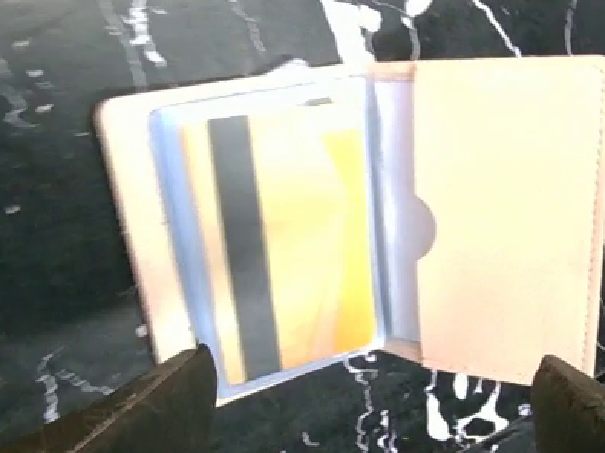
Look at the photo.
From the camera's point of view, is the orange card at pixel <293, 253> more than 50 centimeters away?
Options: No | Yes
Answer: No
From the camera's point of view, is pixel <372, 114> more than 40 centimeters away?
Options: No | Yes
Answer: No
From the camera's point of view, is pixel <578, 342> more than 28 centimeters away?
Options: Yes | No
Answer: No
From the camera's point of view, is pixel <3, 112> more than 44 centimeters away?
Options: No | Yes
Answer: No
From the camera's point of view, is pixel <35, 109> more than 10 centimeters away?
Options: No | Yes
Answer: Yes
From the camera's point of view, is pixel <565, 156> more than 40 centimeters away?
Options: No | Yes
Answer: No
